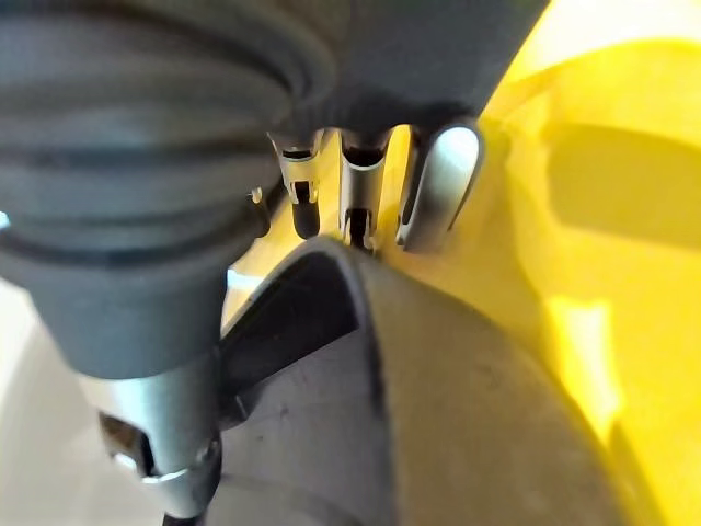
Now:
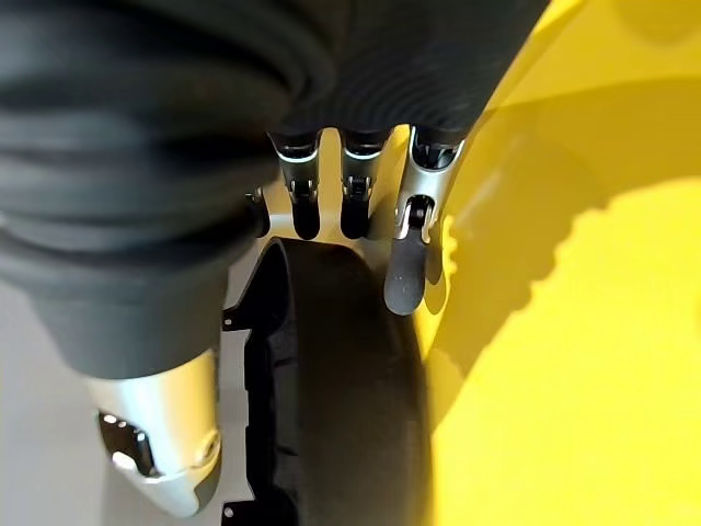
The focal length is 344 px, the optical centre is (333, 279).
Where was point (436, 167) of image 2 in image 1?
moved
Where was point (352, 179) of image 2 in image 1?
moved
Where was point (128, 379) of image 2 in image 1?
on the gripper
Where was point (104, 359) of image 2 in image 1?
on the gripper
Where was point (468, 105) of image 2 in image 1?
on the gripper
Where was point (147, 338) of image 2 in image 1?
on the gripper
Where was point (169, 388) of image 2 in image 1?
on the gripper
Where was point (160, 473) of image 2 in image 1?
on the gripper
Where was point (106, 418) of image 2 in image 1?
on the gripper
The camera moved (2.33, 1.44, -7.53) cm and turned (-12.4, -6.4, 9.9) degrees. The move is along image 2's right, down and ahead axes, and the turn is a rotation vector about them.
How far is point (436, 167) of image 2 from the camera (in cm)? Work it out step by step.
Same point in image 1: it moved, so can't triangulate
Estimated depth ≈ 10.0 cm
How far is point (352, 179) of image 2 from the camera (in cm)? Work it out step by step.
Same point in image 1: it moved, so can't triangulate
Estimated depth ≈ 13.6 cm
